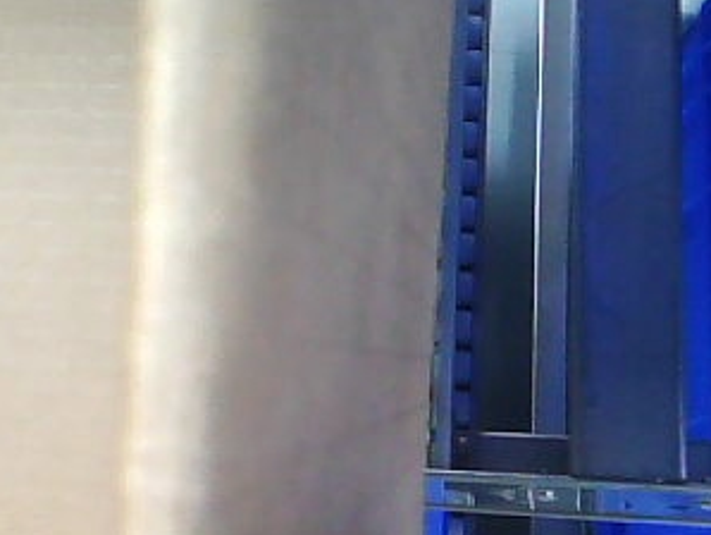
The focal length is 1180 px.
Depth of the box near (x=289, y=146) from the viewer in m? 0.084
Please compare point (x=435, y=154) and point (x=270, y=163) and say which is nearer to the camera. point (x=270, y=163)
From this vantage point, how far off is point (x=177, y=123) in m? 0.075
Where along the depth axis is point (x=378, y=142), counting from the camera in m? 0.112
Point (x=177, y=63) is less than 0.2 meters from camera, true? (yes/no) yes
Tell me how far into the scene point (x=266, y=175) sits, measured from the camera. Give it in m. 0.080
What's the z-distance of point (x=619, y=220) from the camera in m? 0.443
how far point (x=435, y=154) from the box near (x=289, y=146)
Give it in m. 0.068
